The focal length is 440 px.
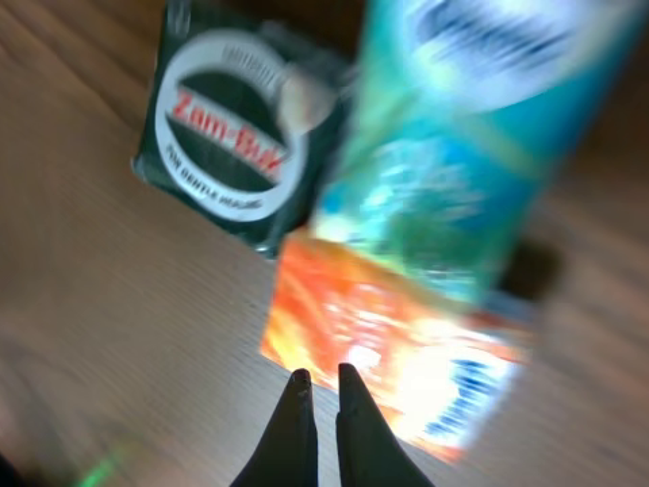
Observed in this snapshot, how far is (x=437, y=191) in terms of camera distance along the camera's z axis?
0.102 metres

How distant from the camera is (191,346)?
0.703ft

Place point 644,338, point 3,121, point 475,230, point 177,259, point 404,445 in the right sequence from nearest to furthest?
point 475,230 < point 644,338 < point 404,445 < point 177,259 < point 3,121

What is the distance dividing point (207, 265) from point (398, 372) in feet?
0.325

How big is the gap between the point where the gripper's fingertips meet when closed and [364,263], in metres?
0.043

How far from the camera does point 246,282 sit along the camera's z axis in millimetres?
183

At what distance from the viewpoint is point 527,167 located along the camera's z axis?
0.093 meters

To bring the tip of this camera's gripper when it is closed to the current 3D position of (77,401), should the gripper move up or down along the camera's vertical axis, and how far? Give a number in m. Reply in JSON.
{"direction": "down", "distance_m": 0.071}

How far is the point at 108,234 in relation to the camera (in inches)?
8.34

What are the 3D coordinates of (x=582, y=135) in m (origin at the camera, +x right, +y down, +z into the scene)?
(0.066, -0.028, 0.114)

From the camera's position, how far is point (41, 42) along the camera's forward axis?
0.611 feet

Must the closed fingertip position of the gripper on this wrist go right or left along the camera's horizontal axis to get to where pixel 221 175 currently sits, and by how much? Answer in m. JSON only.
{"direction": "left", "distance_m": 0.030}

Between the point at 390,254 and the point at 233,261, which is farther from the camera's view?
the point at 233,261

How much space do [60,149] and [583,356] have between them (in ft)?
0.757

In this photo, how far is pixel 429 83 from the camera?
9.5cm

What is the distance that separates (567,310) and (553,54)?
77 millimetres

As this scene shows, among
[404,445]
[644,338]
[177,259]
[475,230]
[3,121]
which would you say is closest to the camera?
[475,230]

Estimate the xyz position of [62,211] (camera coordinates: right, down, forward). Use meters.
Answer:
(-0.135, -0.016, 0.221)

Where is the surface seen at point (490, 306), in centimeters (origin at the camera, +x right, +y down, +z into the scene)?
(4.4, 1.7, 11.7)

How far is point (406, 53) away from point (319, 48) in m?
0.032

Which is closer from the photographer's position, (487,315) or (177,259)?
(487,315)

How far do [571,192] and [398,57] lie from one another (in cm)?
6.2

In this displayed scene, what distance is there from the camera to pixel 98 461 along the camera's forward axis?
30.7cm

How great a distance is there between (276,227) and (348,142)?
37mm

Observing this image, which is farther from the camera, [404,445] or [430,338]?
[404,445]

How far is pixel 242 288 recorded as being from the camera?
0.185m

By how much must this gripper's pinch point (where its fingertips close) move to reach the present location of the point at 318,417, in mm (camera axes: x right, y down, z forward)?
(0, 42, 98)
